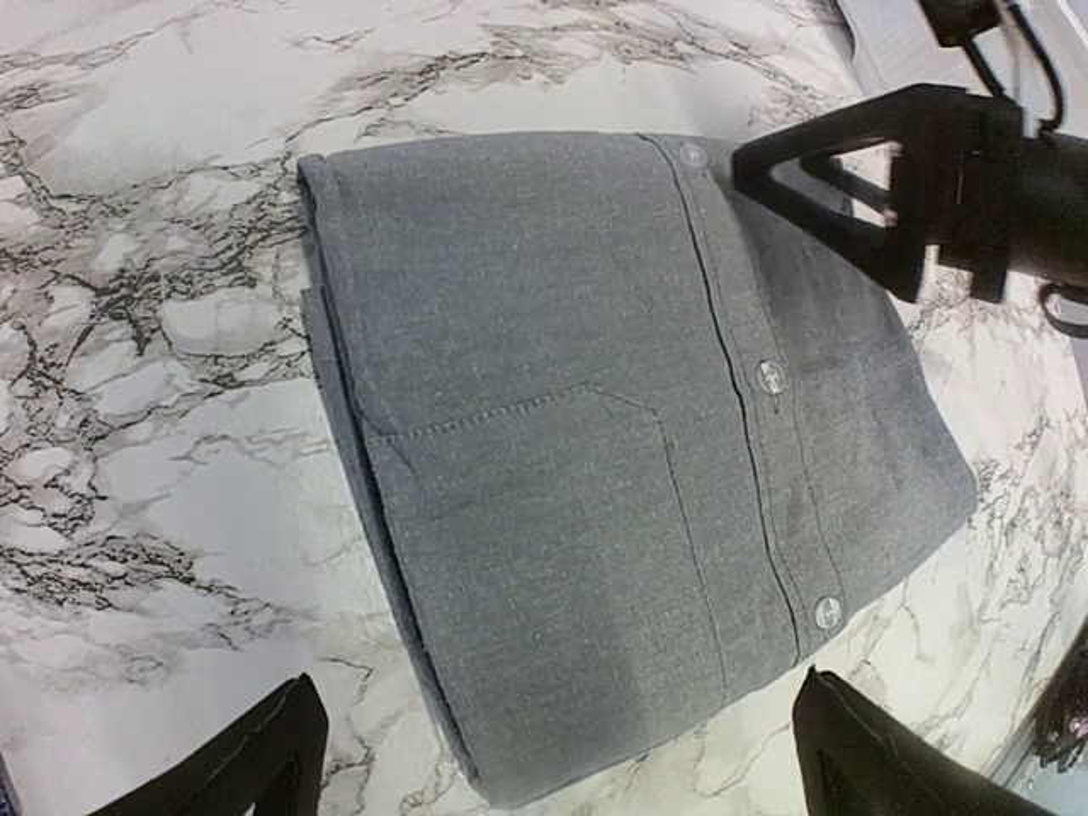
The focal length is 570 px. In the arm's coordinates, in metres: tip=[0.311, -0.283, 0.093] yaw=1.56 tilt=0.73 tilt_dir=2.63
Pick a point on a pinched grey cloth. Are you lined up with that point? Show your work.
Pinched grey cloth: pixel (648, 446)
Going straight down, the gripper lands at: (480, 659)
Offset right in the picture ≈ 0.053 m
Offset up in the picture ≈ 0.059 m
Picture right, in the arm's axes = (cos(yaw), sin(yaw)) = (cos(1.56), sin(1.56)) = (0.011, 1.000)
Picture up, in the arm's axes = (-sin(yaw), cos(yaw)) = (-1.000, 0.011)
Move = offset right × picture right + offset up × picture up = 0.053 × (0.011, 1.000) + 0.059 × (-1.000, 0.011) = (-0.058, 0.054) m
Goal = tip + move = (0.311, -0.283) + (-0.058, 0.054) = (0.253, -0.229) m
Length of the move = √((-0.058)² + 0.054²) = 0.079 m
Lined up (within 0.02 m)? 0.079 ≥ 0.02, so no
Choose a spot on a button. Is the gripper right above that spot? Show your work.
Button: pixel (828, 611)
Going straight down, the gripper lands at: (480, 659)
Offset right in the picture ≈ 0.131 m
Offset up in the picture ≈ -0.002 m
Picture right, in the arm's axes = (cos(yaw), sin(yaw)) = (cos(1.56), sin(1.56)) = (0.011, 1.000)
Picture up, in the arm's axes = (-sin(yaw), cos(yaw)) = (-1.000, 0.011)
Move = offset right × picture right + offset up × picture up = 0.131 × (0.011, 1.000) + (-0.002) × (-1.000, 0.011) = (0.003, 0.131) m
Goal = tip + move = (0.311, -0.283) + (0.003, 0.131) = (0.314, -0.152) m
Length of the move = √(0.003² + 0.131²) = 0.131 m
Lined up (within 0.02 m)? 0.131 ≥ 0.02, so no
